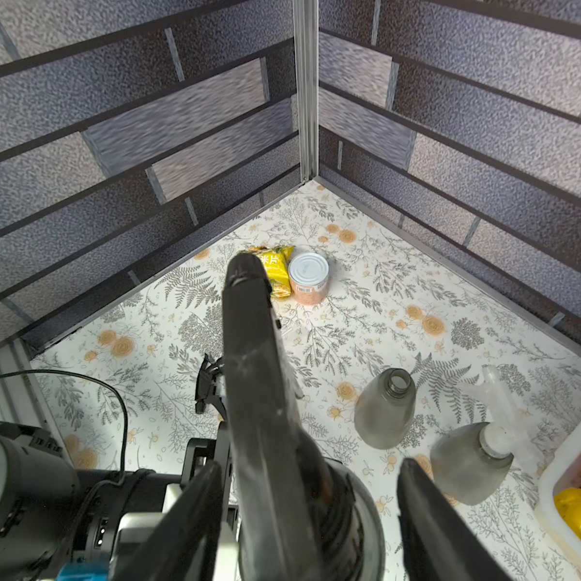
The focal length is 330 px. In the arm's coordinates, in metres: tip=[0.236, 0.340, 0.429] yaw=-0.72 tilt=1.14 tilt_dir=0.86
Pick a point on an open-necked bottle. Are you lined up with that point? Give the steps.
Open-necked bottle: at (385, 413)
Spot straight below the gripper: (313, 552)
Error right in the picture: about 0.091 m
Error up in the picture: about 0.125 m
Picture right, in the arm's axes = (cos(yaw), sin(yaw)) = (cos(-0.72), sin(-0.72)) = (0.752, -0.659)
Picture up, in the arm's axes = (-sin(yaw), cos(yaw)) = (0.659, 0.752)
Move = error right * picture right + error up * picture up = 0.091 * (0.752, -0.659) + 0.125 * (0.659, 0.752) = (0.151, 0.034) m
Goal = tip + move = (0.236, 0.340) + (0.151, 0.034) = (0.387, 0.374) m
Length of the move = sqrt(0.151^2 + 0.034^2) = 0.155 m
Lined up (within 0.02 m)? 0.155 >= 0.02, so no
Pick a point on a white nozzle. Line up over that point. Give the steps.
White nozzle: at (501, 432)
Spot straight below the gripper: (313, 552)
Error right in the picture: about 0.190 m
Error up in the picture: about 0.085 m
Picture right, in the arm's axes = (cos(yaw), sin(yaw)) = (cos(-0.72), sin(-0.72)) = (0.752, -0.659)
Picture up, in the arm's axes = (-sin(yaw), cos(yaw)) = (0.659, 0.752)
Move = error right * picture right + error up * picture up = 0.190 * (0.752, -0.659) + 0.085 * (0.659, 0.752) = (0.199, -0.061) m
Goal = tip + move = (0.236, 0.340) + (0.199, -0.061) = (0.435, 0.279) m
Length of the move = sqrt(0.199^2 + (-0.061)^2) = 0.208 m
Lined up already (within 0.02 m)? 0.208 >= 0.02, so no
